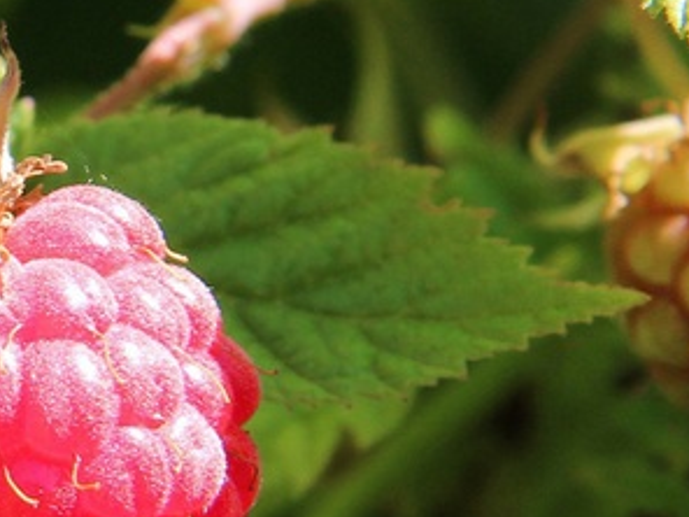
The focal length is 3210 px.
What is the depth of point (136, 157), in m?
0.136
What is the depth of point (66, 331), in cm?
11.2
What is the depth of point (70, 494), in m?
0.110
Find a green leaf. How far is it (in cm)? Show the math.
Pixel: (327, 252)
Edges: (47, 136), (615, 313)
Apparent size = sqrt((615 - 47)^2 + (313 - 136)^2) = 595 px
True size ≈ 2.4 cm
Distance from the camera = focal length * true size / apparent size = 3210 * 2.4 / 595 = 12.9 cm
